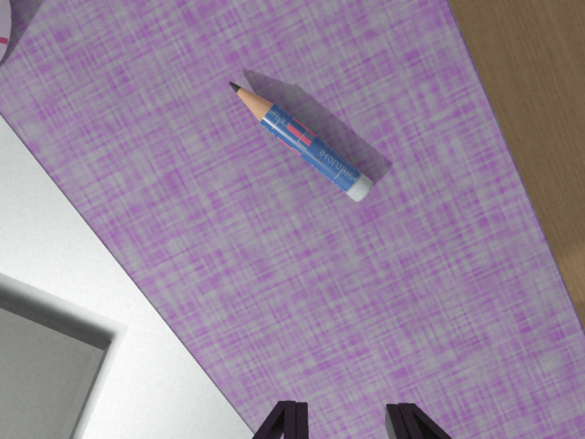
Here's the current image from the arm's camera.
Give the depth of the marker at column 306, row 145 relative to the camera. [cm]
28.5 cm

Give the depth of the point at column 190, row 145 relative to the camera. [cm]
30.0 cm

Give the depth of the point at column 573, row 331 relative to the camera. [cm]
31.8 cm

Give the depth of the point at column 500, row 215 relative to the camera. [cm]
30.5 cm

